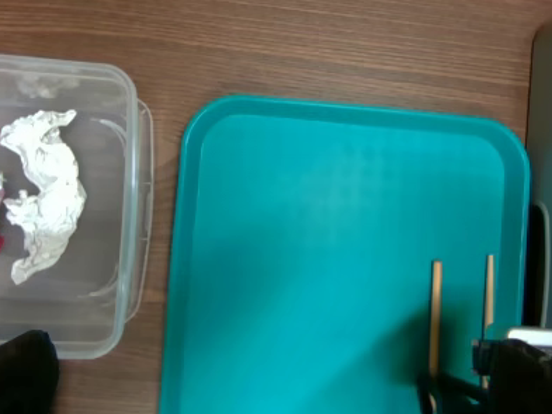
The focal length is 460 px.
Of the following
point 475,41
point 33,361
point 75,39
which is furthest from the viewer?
point 475,41

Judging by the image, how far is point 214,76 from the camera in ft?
1.29

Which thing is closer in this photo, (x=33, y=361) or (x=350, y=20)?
(x=33, y=361)

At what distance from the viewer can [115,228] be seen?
382 millimetres

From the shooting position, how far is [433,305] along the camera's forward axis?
16.01 inches

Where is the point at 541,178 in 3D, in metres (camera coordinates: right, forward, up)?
(0.232, 0.395, 0.025)

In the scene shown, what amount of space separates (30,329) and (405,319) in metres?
0.32

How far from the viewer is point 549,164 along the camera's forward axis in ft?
1.27

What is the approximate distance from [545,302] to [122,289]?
0.34 m

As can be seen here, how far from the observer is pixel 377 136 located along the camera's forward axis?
40.2 cm

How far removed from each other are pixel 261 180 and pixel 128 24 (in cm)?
17.7

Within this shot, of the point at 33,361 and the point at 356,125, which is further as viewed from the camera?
the point at 356,125

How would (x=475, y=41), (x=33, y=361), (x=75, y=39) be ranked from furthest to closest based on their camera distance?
(x=475, y=41)
(x=75, y=39)
(x=33, y=361)

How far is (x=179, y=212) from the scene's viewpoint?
0.38 metres

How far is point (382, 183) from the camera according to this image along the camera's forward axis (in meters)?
0.40

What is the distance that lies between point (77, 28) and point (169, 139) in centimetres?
12.3

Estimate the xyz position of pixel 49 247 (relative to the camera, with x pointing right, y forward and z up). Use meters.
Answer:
(-0.179, 0.360, -0.032)

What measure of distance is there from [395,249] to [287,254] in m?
0.10

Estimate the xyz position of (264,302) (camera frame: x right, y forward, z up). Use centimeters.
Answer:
(-1.0, 39.5, -8.2)

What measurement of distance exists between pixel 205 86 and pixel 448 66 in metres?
0.22

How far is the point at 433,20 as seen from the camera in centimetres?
41.0

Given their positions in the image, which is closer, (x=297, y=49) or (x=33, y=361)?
(x=33, y=361)

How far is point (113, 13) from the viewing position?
0.39m
